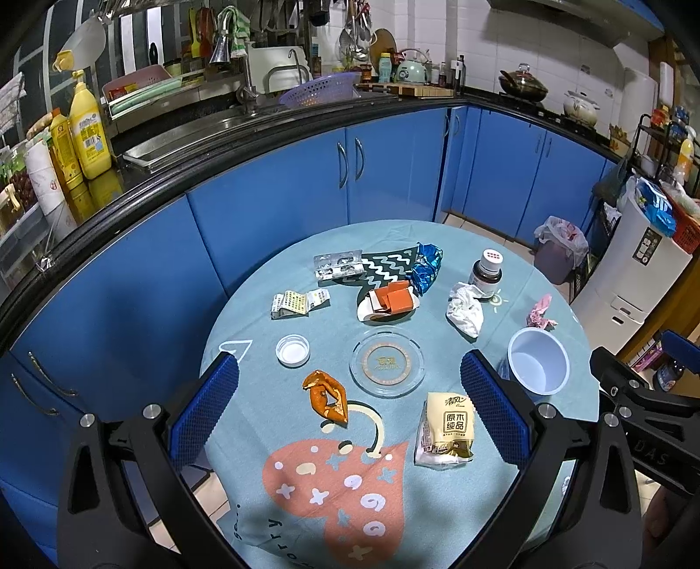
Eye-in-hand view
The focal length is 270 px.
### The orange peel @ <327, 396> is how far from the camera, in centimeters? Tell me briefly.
The estimated depth of the orange peel @ <327, 396> from the camera is 27.3 centimeters.

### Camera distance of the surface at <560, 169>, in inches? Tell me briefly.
The surface at <560, 169> is at a depth of 40.1 inches.

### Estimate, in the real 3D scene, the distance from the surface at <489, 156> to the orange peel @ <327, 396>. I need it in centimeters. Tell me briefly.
distance from the surface at <489, 156> to the orange peel @ <327, 396> is roughly 153.8 centimeters

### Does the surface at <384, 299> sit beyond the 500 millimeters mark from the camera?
no

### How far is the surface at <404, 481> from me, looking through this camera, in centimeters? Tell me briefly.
The range from the camera to the surface at <404, 481> is 20.4 centimeters.

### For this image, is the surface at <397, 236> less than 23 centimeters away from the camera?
no

